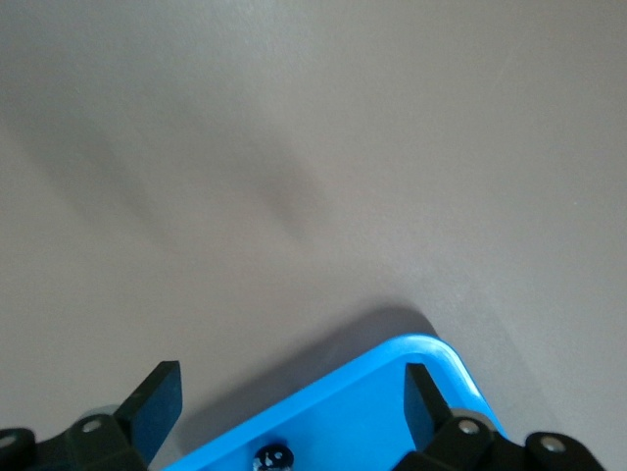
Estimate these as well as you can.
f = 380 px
1. To get my fingers lined up with the capacitor near (272, 457), which way and how far do I move sideways?
Left: 0.023 m
2. Robot self-check: advance 0.07 m in gripper direction; still short of the capacitor near (272, 457)?
Yes
3. up or down in the cam view to aim at the capacitor near (272, 457)
Down
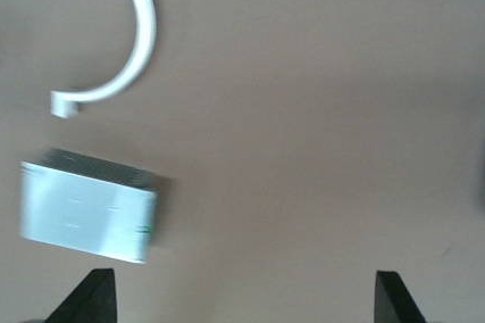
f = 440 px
4. To get my fingers lined up with the grey box near (88, 213), which way and how far do I move sideways?
Left: 0.185 m
5. Robot self-check: advance 0.1 m in gripper direction; still short of the grey box near (88, 213)?
Yes
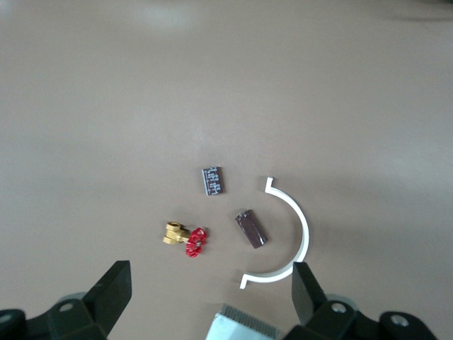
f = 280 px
6. To get my fingers lined up with the red-handled brass valve near (185, 238), which way and how far do I move sideways?
Left: 0.067 m
7. Robot self-check: advance 0.56 m in gripper direction; still short of the dark brown cylinder near (251, 230)?
No
